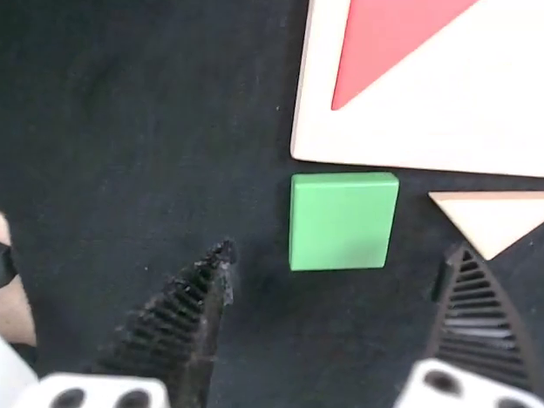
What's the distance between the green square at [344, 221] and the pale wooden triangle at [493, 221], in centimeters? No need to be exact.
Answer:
6 cm
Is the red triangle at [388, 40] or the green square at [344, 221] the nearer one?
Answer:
the red triangle
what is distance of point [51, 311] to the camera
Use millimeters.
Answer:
157 mm
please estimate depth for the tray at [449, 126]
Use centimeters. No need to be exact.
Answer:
14 cm
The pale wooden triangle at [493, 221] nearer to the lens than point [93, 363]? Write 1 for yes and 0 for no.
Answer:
0
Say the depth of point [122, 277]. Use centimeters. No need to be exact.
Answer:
15 cm
